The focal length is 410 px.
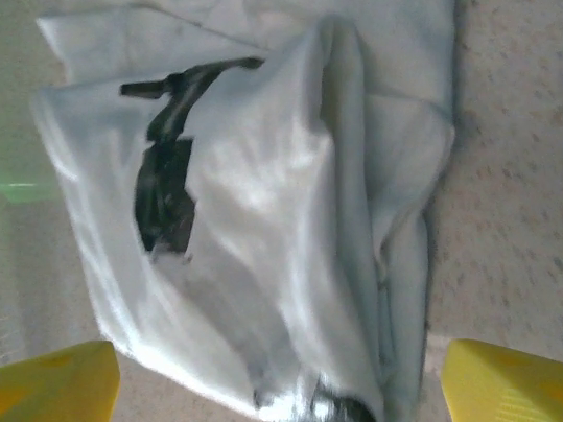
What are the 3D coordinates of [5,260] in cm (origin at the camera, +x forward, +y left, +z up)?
(48.5, 33.4, -6.0)

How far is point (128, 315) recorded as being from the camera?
0.769 feet

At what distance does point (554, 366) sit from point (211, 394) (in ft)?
0.594

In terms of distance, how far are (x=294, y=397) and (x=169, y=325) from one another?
0.074 meters

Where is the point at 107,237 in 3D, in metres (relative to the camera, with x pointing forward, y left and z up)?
(0.231, 0.099, -0.015)

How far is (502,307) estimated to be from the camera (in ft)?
0.529

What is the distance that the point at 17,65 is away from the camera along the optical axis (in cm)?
35.0

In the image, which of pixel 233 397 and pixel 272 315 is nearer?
pixel 272 315

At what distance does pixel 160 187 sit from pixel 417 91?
11.8cm

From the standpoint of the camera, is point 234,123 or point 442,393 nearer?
point 234,123

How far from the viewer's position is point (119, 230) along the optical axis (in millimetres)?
222

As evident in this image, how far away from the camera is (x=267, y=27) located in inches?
7.60

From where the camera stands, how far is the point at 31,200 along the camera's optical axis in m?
0.396

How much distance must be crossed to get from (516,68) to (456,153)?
3.4cm

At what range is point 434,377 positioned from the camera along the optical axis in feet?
0.610

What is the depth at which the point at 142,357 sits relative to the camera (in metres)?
0.244

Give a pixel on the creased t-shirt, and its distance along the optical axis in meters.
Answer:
[282,237], 0.164 meters

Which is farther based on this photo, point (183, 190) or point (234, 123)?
point (183, 190)
